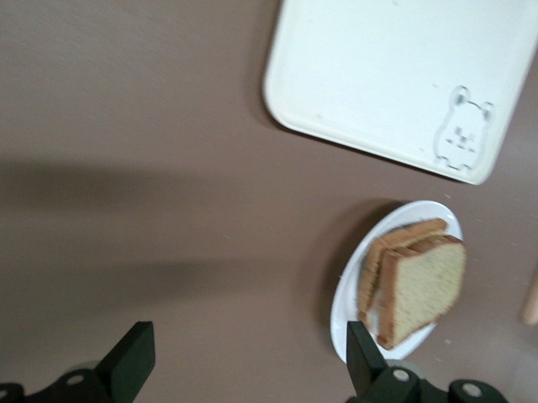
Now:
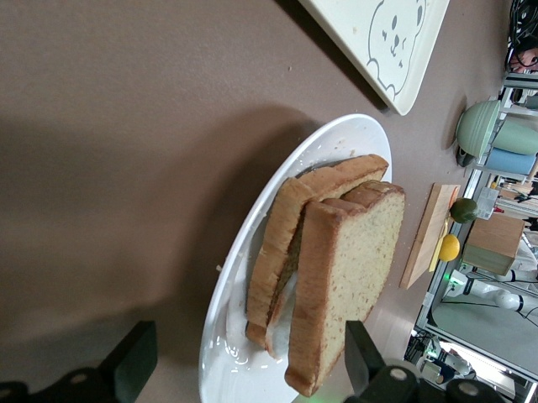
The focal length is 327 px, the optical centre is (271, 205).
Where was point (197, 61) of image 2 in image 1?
[334, 191]
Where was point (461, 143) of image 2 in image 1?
out of view
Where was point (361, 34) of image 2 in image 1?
[427, 148]
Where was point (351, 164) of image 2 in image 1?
[419, 226]
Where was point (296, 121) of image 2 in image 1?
[385, 203]
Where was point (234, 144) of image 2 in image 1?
[350, 220]
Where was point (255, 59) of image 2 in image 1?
[360, 182]
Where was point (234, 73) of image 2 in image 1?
[350, 191]
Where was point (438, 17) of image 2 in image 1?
[508, 110]
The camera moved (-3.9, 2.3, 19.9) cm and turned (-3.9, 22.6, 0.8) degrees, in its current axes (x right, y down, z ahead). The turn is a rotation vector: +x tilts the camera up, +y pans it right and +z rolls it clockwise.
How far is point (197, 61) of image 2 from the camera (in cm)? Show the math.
Same point in image 1: (334, 191)
Lens distortion: small
Without the rotation = (334, 191) rotated by (3.9, -22.6, -0.8) degrees = (203, 168)
Disparity in y = 168 - 61 = 107 px
Pixels from centre = 168 - 205 = -37 px
Depth = (focal length * move down - pixels from centre * move ahead) / disparity = (327 * 2.3 - (-37) * 19.9) / 107 = (752.1 - (-736.3)) / 107 = 1488.4 / 107 = 13.9 cm
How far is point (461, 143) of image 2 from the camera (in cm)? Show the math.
Same point in image 1: out of view, so can't triangulate
Depth by eye: about 68.4 cm
